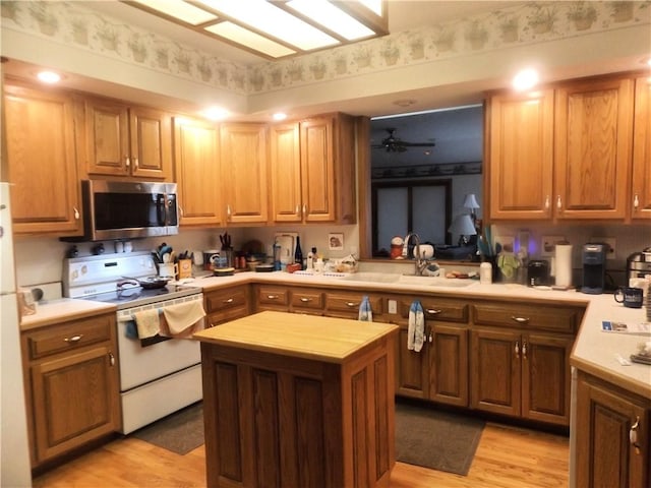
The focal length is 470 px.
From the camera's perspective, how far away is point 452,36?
10.0ft

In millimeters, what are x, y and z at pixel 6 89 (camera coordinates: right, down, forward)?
(-1814, -877, 2680)

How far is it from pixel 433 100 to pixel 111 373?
2.90 meters

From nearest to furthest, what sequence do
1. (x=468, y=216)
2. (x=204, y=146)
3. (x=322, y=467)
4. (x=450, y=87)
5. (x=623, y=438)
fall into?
(x=623, y=438) → (x=322, y=467) → (x=450, y=87) → (x=204, y=146) → (x=468, y=216)

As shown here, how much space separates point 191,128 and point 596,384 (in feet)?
10.9

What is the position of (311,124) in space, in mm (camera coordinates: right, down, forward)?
(-116, -1014, 3994)

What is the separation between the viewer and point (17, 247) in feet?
9.96

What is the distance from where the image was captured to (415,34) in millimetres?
3176

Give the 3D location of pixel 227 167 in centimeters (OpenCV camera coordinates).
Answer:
(-86, -67, 412)

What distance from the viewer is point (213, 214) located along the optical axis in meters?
4.04

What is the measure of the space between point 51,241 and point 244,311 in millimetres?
1531

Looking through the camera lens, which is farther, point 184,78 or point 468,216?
point 468,216

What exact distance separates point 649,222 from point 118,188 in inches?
134

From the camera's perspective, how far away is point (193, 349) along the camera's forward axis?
11.4 ft

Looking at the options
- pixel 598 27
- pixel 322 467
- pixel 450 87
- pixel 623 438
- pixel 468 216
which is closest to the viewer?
pixel 623 438

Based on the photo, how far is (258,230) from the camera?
15.6ft

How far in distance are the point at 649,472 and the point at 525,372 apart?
1.47 meters

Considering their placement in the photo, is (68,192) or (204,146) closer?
(68,192)

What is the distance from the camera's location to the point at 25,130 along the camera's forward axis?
9.10 feet

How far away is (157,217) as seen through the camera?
3555 millimetres

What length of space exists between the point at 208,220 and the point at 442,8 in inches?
94.4

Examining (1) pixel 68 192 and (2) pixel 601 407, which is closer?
(2) pixel 601 407

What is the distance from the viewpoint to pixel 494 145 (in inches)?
127
